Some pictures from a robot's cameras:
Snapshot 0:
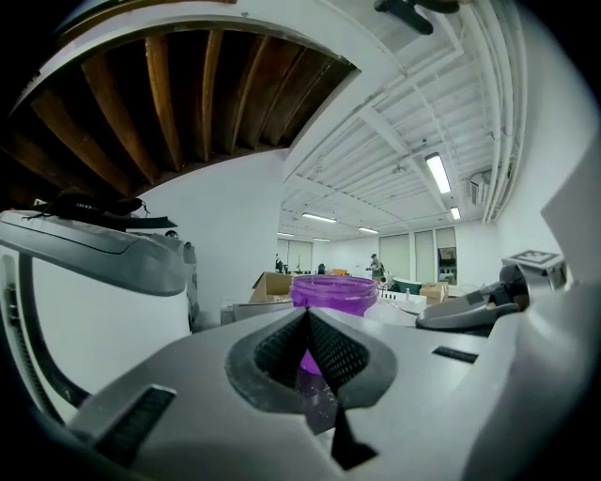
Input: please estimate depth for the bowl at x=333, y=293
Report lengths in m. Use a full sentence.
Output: The scene depth at the bowl at x=333, y=293 is 0.19 m.
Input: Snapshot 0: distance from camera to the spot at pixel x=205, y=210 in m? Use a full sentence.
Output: Seen from the camera, the spot at pixel x=205, y=210 lies at a depth of 1.20 m.
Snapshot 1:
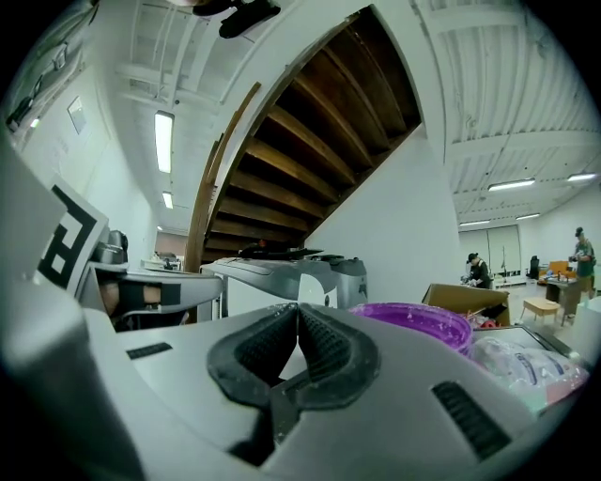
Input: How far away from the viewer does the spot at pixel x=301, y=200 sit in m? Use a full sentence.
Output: Seen from the camera, the spot at pixel x=301, y=200 lies at a depth of 1.48 m.
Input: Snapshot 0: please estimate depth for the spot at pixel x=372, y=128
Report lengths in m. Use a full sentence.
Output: From where the picture was taken, the spot at pixel x=372, y=128 is about 1.36 m away.
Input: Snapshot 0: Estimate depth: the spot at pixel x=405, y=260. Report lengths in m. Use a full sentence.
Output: The distance between the lens and the spot at pixel x=405, y=260 is 4.71 m.
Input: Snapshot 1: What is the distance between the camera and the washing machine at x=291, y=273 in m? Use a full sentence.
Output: From the lens, the washing machine at x=291, y=273 is about 0.45 m away.
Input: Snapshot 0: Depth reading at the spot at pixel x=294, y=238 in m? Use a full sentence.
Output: The camera's distance to the spot at pixel x=294, y=238 comes out to 5.33 m.
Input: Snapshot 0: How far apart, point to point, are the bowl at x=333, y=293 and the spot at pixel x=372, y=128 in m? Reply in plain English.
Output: Straight-line distance, the bowl at x=333, y=293 to the spot at pixel x=372, y=128: 1.99 m.
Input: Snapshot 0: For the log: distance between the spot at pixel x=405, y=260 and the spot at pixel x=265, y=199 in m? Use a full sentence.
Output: The segment joining the spot at pixel x=405, y=260 and the spot at pixel x=265, y=199 has a length of 5.46 m.
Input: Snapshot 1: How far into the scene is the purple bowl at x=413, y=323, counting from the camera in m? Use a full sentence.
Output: The scene depth at the purple bowl at x=413, y=323 is 0.18 m.
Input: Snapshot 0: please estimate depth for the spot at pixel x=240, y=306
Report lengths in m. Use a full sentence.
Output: The range from the camera to the spot at pixel x=240, y=306 is 0.51 m.
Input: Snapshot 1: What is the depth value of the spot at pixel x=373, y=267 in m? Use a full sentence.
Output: Seen from the camera, the spot at pixel x=373, y=267 lies at a depth of 1.34 m.
